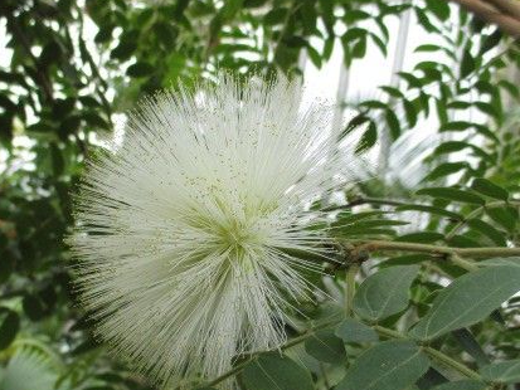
Compared with the spot at pixel x=356, y=334, the spot at pixel x=262, y=195 is farther from the lens by 5 cm.
Measured from the camera, the closer of the spot at pixel x=200, y=295 and the spot at pixel x=379, y=385 is the spot at pixel x=379, y=385.
The white powderpuff flower appears at a camera distance of 31 cm.
A straight line from the white powderpuff flower at pixel x=204, y=224 to the spot at pixel x=262, y=195 would be 2 cm long.
The distance separating the spot at pixel x=379, y=385 and the spot at pixel x=356, y=334 is roughly 2 cm.
